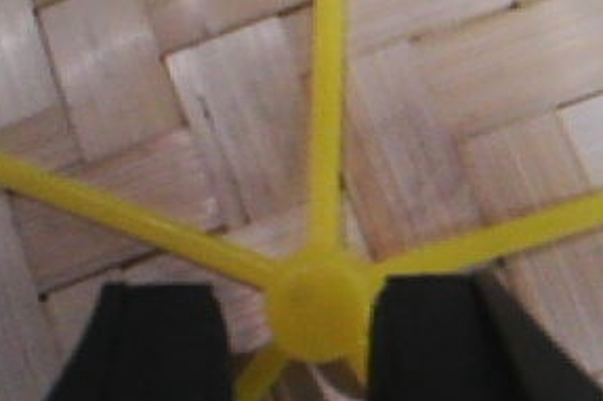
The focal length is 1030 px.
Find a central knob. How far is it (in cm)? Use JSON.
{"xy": [320, 305], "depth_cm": 14.0}
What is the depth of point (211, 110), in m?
0.148
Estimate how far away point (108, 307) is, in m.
0.105
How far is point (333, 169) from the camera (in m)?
0.144
